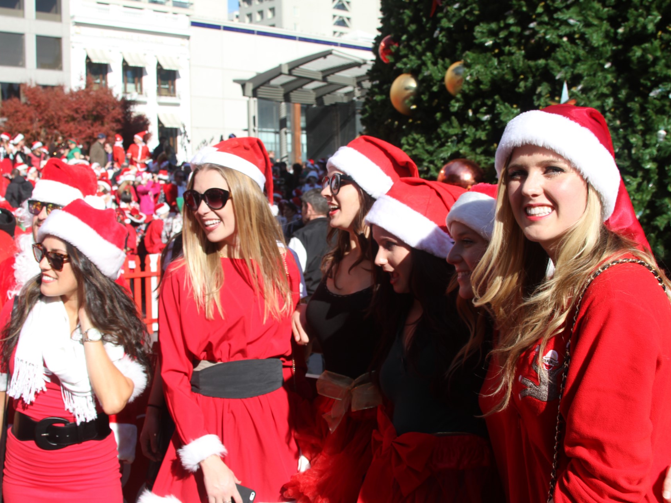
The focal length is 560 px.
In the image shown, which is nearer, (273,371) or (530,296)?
(530,296)

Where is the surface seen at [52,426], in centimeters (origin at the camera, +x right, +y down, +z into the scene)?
(-120, 74, 241)

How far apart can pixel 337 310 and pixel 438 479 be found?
3.13 feet

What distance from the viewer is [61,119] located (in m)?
29.3

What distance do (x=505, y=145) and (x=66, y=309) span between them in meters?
1.99

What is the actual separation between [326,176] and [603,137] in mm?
1726

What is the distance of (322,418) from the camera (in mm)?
2636

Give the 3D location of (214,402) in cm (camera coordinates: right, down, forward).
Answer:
(-54, 68, 253)

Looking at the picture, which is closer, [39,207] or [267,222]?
[267,222]

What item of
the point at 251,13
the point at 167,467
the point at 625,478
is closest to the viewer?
the point at 625,478

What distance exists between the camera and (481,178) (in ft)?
15.2

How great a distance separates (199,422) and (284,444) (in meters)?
0.45

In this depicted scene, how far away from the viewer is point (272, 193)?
10.3 ft

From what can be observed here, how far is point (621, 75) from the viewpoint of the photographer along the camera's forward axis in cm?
392

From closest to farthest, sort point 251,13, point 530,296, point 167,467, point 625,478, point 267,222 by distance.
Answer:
point 625,478 < point 530,296 < point 167,467 < point 267,222 < point 251,13

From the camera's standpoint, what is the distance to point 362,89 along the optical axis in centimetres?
1412

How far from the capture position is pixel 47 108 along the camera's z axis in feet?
96.7

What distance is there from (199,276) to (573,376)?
1.71 m

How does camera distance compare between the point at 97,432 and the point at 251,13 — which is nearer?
the point at 97,432

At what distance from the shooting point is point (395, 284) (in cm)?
235

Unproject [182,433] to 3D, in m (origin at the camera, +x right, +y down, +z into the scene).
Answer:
(-0.63, 0.75, 2.32)

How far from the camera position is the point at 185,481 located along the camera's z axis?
94.1 inches

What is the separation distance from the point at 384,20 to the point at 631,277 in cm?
525
